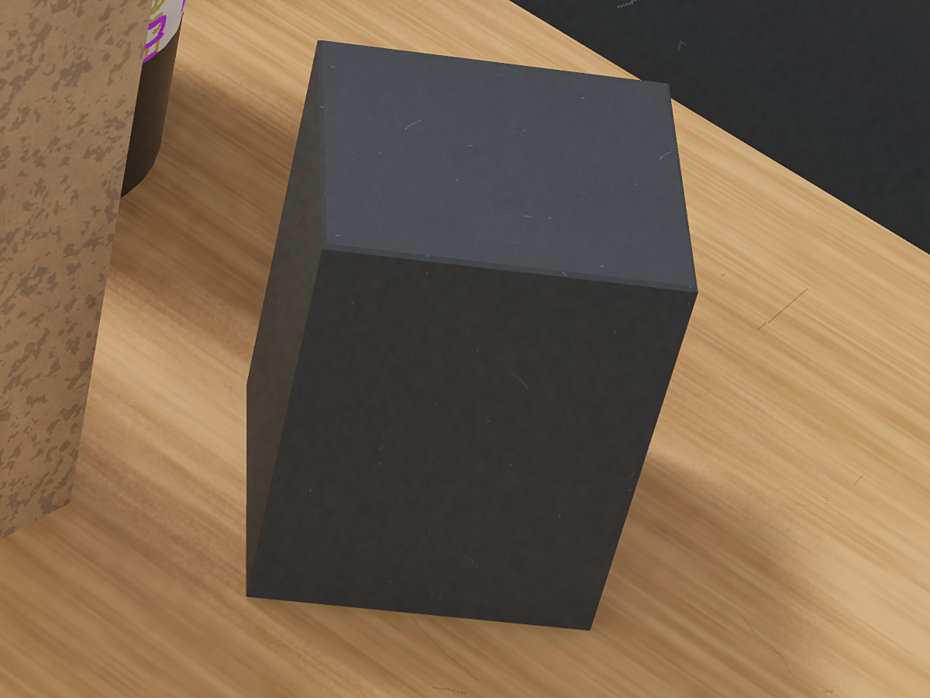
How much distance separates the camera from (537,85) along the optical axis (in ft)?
2.287

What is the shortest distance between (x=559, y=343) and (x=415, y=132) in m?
0.051

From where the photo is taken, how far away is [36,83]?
0.625 metres

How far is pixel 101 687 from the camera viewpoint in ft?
2.258

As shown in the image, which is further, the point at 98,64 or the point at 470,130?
the point at 470,130

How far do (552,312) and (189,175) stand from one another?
0.559 feet

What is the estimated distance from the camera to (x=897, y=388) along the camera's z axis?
2.629 ft

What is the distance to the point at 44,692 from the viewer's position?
26.95 inches

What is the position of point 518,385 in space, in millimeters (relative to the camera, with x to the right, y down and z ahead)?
(10, 7, 675)

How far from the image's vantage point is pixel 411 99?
68.6cm

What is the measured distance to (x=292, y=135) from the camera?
2.712 feet

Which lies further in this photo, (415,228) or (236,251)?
(236,251)

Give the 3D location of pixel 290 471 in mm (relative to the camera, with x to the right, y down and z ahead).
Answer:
(-35, 24, 689)

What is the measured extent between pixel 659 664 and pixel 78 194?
0.163 metres

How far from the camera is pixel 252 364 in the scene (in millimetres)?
752

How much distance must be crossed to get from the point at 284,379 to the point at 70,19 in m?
0.099

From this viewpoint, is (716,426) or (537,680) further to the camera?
(716,426)

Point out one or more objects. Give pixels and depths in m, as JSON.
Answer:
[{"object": "box", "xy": [463, 336], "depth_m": 0.666}]
